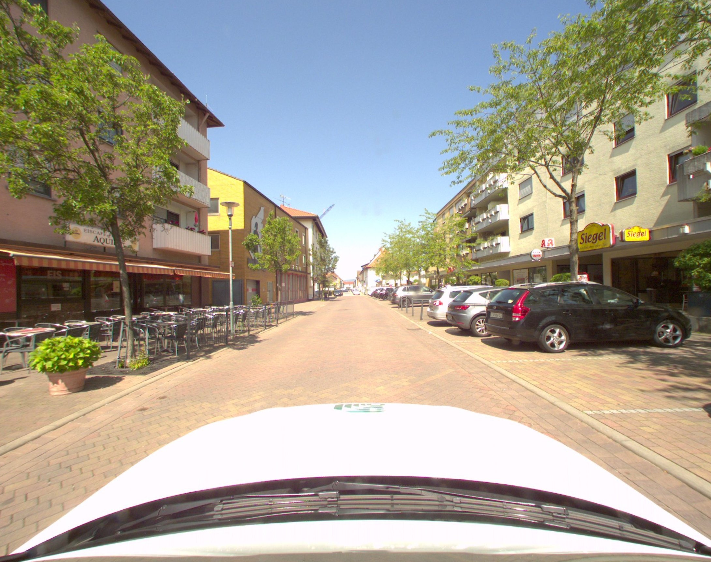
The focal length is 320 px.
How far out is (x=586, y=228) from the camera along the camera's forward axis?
1468 centimetres

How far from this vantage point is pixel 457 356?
7.05m

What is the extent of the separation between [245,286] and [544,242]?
68.3ft

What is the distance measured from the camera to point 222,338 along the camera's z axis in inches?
406

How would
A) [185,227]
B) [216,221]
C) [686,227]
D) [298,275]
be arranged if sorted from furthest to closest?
1. [298,275]
2. [216,221]
3. [185,227]
4. [686,227]

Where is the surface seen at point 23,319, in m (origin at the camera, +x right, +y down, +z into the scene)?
(-10.00, 1.13, 9.47)

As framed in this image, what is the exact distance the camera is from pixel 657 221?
537 inches

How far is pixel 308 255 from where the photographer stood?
147 ft

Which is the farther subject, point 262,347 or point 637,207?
point 637,207

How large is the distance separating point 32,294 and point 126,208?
27.3 feet

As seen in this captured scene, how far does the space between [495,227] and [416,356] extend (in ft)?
90.8

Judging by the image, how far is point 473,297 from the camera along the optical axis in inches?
375

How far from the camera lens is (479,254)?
3151 cm

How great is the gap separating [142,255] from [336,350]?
11635mm

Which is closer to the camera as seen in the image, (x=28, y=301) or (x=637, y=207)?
(x=28, y=301)

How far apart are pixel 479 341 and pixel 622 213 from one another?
12.7 meters

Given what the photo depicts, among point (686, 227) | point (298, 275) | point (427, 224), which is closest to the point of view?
point (686, 227)

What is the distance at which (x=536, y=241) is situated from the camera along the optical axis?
22.8m

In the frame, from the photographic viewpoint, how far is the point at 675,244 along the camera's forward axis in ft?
42.3

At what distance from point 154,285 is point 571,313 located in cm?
1811

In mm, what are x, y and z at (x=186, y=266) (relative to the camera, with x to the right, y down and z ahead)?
(-9035, -742, 16852)

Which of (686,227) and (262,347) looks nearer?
(262,347)

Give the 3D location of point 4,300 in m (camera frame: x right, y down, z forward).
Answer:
(-10.07, 0.54, 9.02)
